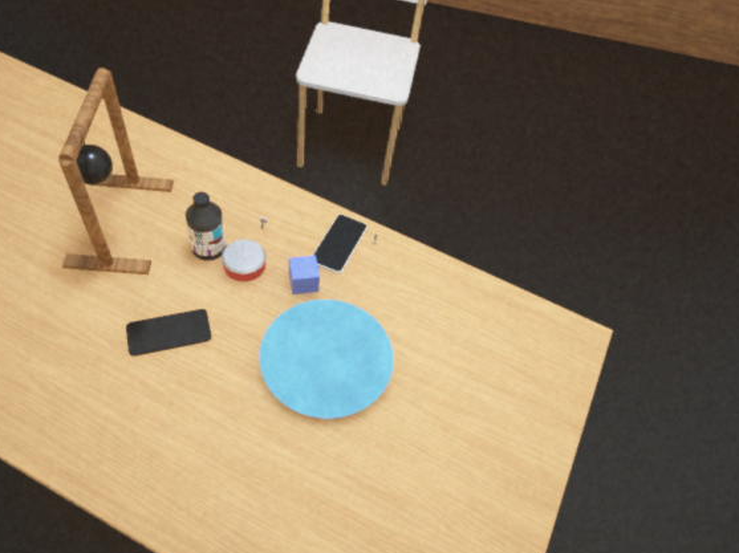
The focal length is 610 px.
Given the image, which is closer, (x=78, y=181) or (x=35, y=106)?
(x=78, y=181)

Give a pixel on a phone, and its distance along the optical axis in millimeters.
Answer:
[167,332], 1111 millimeters

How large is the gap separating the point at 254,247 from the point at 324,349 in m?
0.25

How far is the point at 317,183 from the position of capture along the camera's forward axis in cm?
267.1

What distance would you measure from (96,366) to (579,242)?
6.948 feet

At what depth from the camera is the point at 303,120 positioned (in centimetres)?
250.8

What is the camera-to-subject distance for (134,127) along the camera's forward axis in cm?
142.0

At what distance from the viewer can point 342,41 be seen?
8.264 ft

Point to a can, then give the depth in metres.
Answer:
(244, 260), 1.191 metres

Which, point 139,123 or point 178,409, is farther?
point 139,123

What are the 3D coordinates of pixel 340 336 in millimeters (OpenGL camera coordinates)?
(-55, -112, -1152)

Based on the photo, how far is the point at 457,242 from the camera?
8.417 ft

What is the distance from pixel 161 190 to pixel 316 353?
51.2 centimetres

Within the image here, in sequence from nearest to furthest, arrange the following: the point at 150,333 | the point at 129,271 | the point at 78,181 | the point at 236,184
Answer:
the point at 78,181, the point at 150,333, the point at 129,271, the point at 236,184

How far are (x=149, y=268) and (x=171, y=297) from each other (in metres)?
0.08

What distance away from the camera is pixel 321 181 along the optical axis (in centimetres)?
268.3

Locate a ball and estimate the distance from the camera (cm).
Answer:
[94,165], 104.2 cm

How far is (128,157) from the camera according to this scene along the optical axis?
4.073 ft

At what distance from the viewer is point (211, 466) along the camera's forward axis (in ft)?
3.24

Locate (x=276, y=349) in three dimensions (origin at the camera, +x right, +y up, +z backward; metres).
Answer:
(-0.169, -0.133, -1.112)

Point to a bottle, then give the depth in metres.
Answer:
[206,227], 1.143 metres
